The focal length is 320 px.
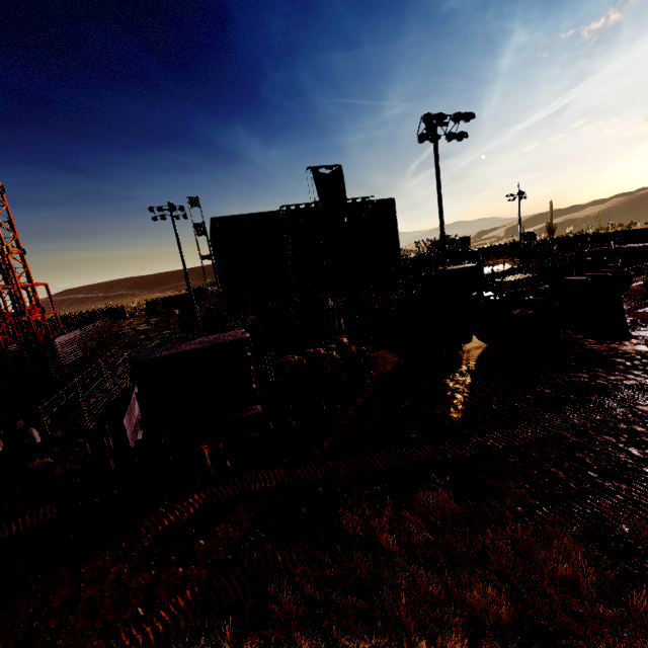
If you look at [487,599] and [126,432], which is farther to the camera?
[126,432]

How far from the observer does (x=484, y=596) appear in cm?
498

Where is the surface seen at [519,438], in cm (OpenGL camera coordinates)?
(524, -307, -866)

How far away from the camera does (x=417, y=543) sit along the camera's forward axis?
6.10m

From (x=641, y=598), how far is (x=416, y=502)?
3.44 metres

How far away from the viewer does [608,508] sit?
615 centimetres

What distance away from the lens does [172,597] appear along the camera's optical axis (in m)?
5.86

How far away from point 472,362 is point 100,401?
18.5 m

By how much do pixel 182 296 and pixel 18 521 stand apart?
188 ft

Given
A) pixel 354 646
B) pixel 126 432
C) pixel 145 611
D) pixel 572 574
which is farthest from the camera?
pixel 126 432

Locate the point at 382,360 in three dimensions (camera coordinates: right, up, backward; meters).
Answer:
(2.91, -1.85, -16.22)

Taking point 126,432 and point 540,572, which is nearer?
point 540,572

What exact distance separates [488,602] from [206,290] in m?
36.2

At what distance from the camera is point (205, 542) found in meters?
6.96

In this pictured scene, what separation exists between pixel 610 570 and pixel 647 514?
169 centimetres

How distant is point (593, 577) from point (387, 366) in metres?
10.8

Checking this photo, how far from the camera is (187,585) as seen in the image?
19.8ft

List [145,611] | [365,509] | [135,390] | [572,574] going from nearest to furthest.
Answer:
[572,574] → [145,611] → [365,509] → [135,390]

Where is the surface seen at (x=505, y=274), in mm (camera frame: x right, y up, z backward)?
(25803, 6972, -46000)

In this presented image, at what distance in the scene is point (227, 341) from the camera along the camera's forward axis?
12.2 metres

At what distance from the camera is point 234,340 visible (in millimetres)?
12273

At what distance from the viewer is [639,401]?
31.2 feet

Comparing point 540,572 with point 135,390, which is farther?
point 135,390
